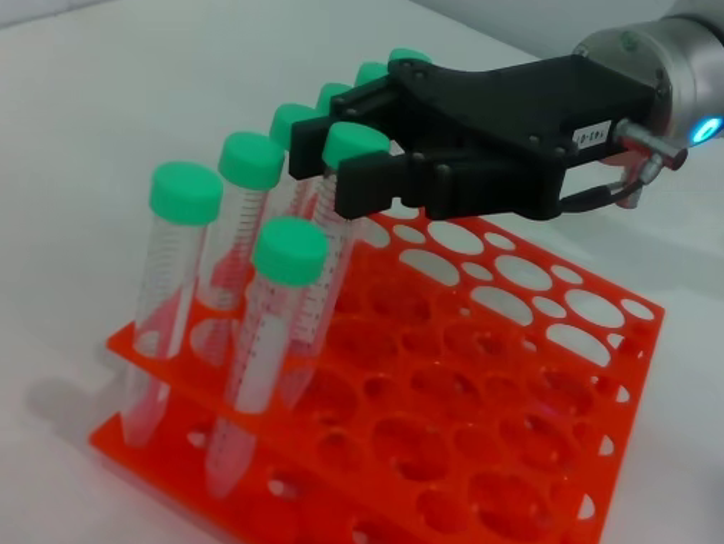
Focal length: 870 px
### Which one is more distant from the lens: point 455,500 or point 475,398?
Point 475,398

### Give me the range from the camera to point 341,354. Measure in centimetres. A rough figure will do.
32 cm

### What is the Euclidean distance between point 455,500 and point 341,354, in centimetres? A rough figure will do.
7 cm

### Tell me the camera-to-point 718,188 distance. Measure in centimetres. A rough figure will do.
72 cm

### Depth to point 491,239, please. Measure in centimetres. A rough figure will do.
43 cm

